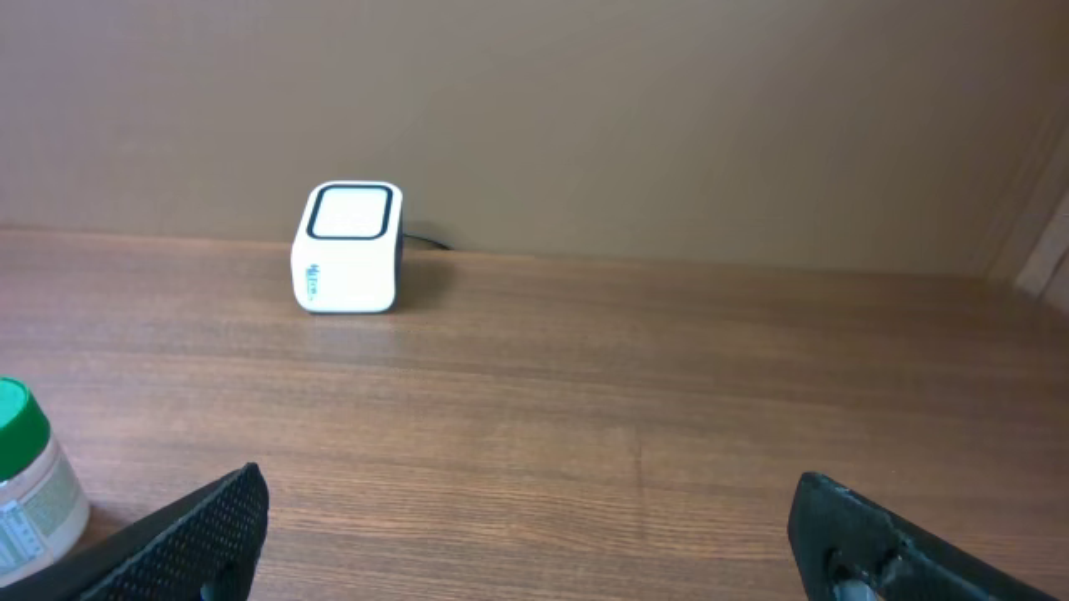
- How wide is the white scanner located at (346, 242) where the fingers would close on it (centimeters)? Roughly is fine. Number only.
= 9
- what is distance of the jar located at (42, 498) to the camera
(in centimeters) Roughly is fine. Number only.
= 24
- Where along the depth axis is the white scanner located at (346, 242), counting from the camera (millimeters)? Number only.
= 480
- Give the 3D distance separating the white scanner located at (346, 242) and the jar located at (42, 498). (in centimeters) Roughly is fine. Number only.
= 28
